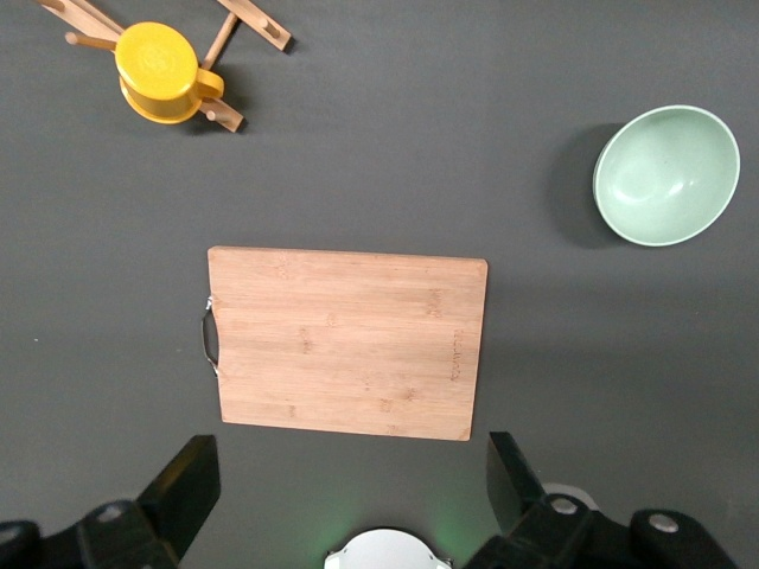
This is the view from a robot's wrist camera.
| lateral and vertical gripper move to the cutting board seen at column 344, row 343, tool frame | 3.8 centimetres to the left, then 3.9 centimetres down |
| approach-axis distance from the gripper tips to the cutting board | 39.9 centimetres |
